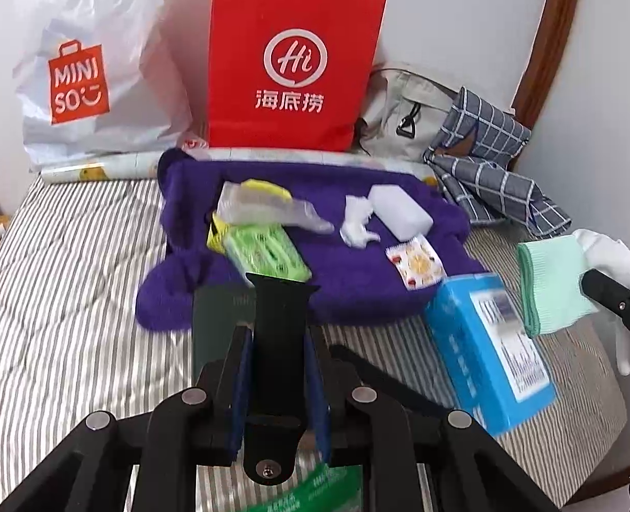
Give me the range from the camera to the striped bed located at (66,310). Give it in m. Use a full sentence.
The striped bed located at (66,310) appears at a camera distance of 0.227 metres.

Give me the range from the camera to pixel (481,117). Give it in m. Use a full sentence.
Pixel (481,117) appears at a camera distance of 0.446 metres.

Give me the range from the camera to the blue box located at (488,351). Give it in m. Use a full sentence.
The blue box located at (488,351) appears at a camera distance of 0.238 metres.

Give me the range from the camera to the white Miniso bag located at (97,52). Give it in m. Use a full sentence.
The white Miniso bag located at (97,52) appears at a camera distance of 0.234 metres.

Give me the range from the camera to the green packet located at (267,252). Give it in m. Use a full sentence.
The green packet located at (267,252) appears at a camera distance of 0.275 metres.

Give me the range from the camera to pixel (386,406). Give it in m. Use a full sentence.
Pixel (386,406) appears at a camera distance of 0.075 metres.

